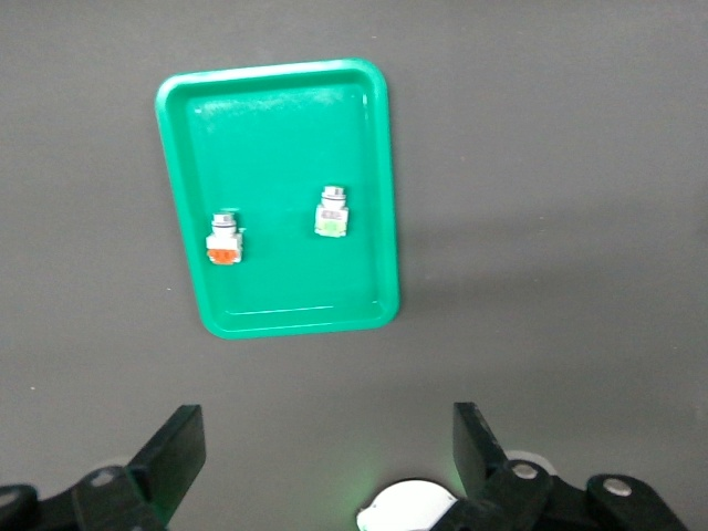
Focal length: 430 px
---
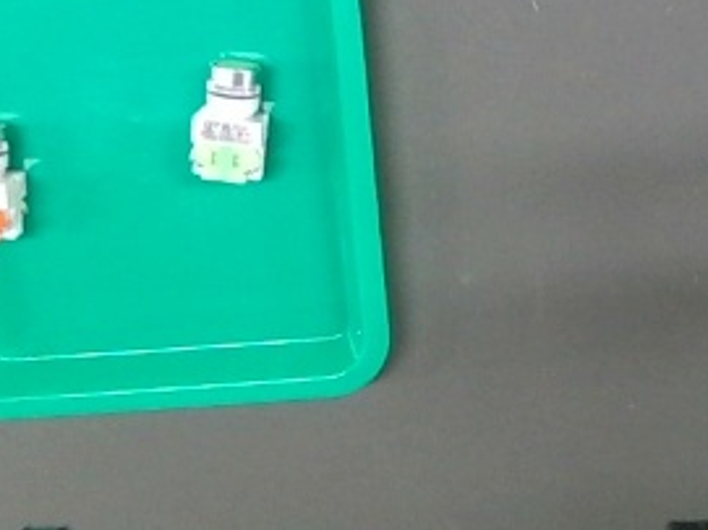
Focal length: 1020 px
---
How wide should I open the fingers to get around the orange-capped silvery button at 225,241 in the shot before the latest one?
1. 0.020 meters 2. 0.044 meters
2
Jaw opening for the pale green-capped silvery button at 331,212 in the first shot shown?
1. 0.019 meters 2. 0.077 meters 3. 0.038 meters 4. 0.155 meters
3
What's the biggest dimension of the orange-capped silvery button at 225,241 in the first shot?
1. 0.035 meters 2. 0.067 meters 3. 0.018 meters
2
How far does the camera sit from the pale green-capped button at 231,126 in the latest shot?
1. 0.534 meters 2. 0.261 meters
1
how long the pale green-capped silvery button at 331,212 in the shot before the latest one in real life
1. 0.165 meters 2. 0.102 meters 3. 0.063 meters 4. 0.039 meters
3
